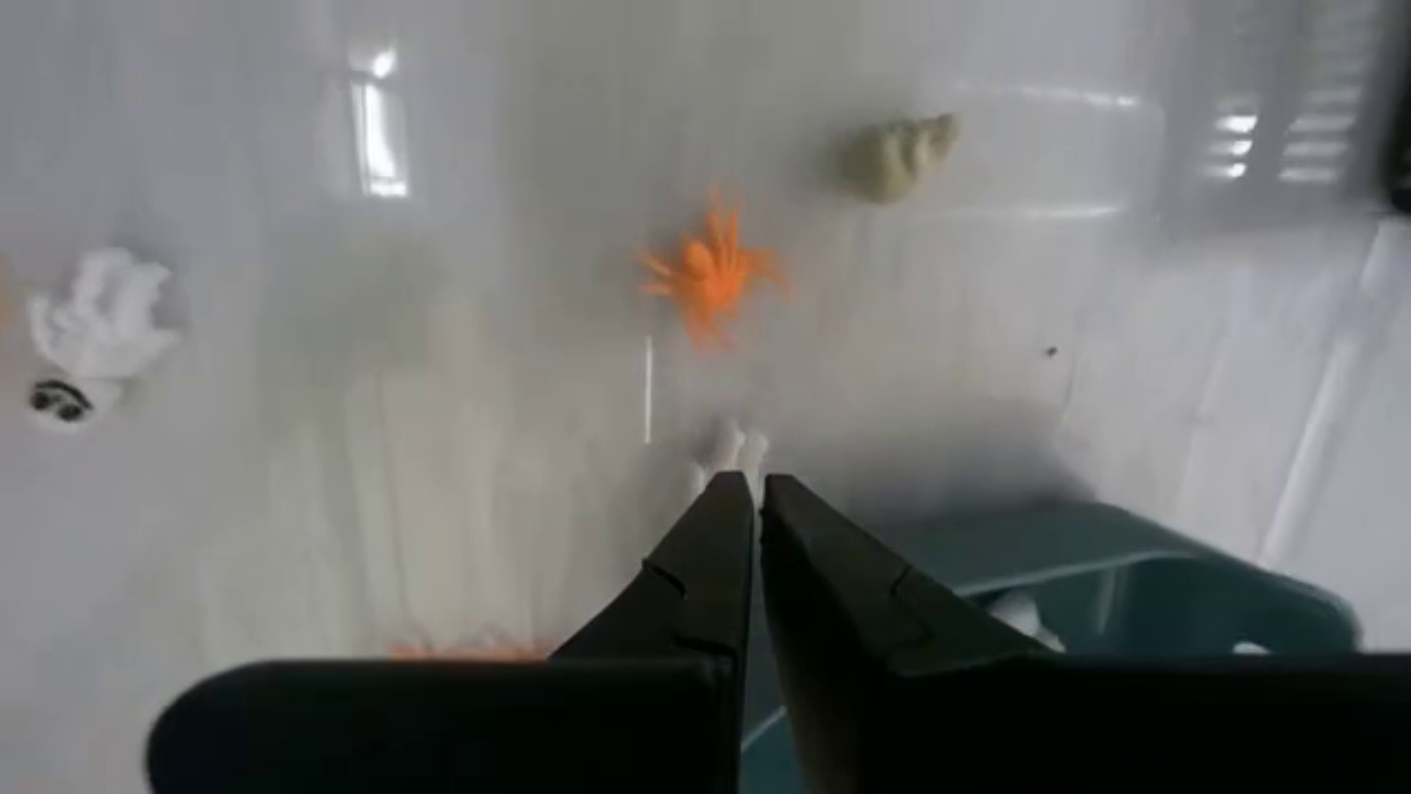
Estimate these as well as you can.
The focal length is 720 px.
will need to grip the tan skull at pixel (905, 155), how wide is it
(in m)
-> 0.016 metres.
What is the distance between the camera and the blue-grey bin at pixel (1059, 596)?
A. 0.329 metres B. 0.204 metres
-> B
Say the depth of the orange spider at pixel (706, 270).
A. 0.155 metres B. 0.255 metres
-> A
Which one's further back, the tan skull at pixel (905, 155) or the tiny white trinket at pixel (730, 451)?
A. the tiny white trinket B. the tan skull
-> A
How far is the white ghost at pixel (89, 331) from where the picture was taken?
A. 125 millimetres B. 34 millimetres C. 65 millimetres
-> A
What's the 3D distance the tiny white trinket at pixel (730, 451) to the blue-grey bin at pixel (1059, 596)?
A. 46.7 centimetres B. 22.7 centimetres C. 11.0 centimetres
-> C
